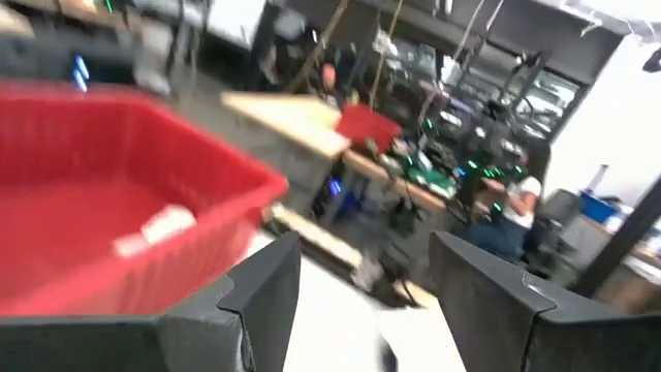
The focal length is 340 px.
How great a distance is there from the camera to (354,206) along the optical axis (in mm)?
3184

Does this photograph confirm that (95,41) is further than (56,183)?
Yes

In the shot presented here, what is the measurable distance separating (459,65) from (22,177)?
4.85 meters

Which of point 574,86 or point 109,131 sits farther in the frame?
point 574,86

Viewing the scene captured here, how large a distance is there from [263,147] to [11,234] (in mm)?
3401

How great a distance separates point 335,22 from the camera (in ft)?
15.46

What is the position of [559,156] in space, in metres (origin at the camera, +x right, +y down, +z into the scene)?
(2.942, -0.435, 4.320)

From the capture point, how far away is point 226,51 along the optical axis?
4.94m

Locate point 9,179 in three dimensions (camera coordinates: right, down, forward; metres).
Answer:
(-0.577, -0.019, 0.590)

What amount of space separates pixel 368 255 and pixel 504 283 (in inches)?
39.30

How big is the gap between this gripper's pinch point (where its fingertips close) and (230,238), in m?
0.49

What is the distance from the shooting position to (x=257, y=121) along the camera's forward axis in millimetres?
1953

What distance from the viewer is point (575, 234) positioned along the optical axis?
11.976 ft

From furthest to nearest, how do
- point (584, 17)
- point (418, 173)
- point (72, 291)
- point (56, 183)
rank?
point (584, 17)
point (418, 173)
point (56, 183)
point (72, 291)

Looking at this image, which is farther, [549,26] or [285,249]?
[549,26]

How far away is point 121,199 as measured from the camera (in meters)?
0.73

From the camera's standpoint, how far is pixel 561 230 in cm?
356.3

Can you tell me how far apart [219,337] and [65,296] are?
0.30 meters

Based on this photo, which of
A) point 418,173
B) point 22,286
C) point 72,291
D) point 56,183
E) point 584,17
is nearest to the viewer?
point 72,291

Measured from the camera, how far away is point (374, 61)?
472.2 centimetres

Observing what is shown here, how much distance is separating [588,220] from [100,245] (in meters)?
4.11

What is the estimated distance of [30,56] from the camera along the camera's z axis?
108.32 inches

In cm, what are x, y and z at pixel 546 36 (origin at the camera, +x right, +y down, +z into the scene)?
(271.5, -194.9, 421.0)

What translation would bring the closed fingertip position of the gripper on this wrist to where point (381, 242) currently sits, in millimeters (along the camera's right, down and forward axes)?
(417, 446, 2866)

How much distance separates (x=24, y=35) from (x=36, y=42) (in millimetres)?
83

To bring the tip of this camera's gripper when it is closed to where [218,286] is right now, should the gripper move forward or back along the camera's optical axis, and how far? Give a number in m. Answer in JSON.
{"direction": "back", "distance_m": 0.041}

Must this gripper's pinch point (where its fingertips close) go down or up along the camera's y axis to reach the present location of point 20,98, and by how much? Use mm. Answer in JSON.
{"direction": "up", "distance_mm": 171}
